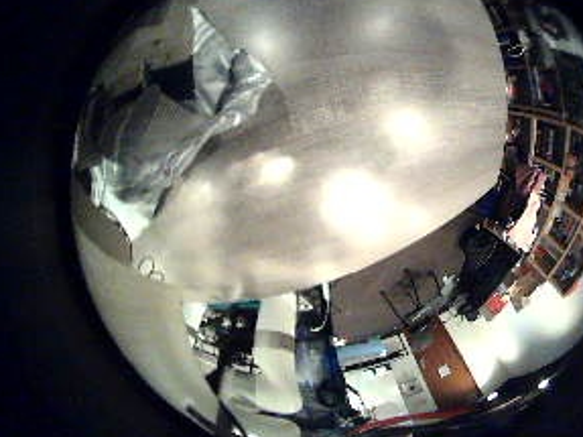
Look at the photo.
[request] Compute the depth difference, the spot at [456, 200] minus the spot at [283, 80]. Report lengths in cm.
[reply] 3.2 centimeters
[request] Is the spot at [346, 100] nearer than 20 centimeters to the camera or not? Reply YES or NO.
[reply] YES
[request] How far away from the viewer does the spot at [326, 80] sit in cm?
[reply] 10.2 centimeters
[request] In this image, which is closer: the spot at [232, 244] or the spot at [344, 307]?
[reply] the spot at [232, 244]
[request] Give the depth of the spot at [441, 61] relative to the camera. Report lengths in cm.
[reply] 5.1 centimeters
